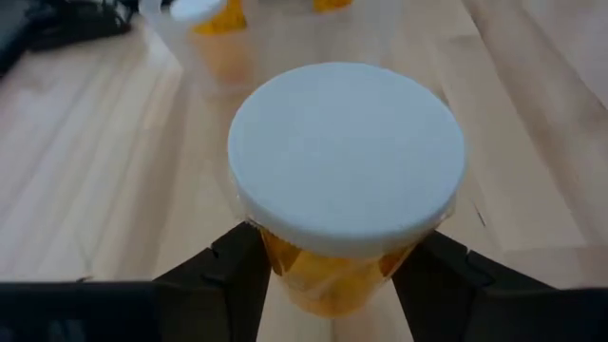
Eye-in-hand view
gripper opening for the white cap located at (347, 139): 4.7 cm
